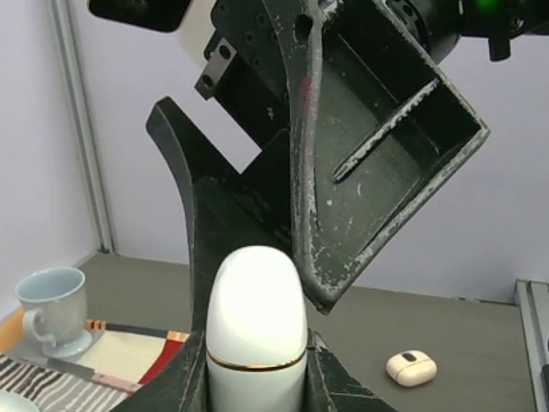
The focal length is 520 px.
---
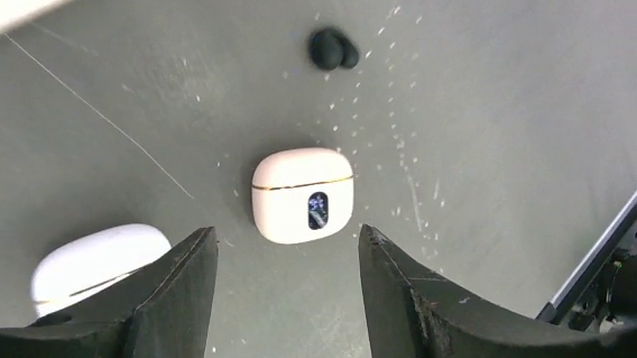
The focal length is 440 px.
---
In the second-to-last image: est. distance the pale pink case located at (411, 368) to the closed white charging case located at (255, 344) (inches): 20.1
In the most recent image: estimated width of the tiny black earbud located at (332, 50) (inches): 1.0
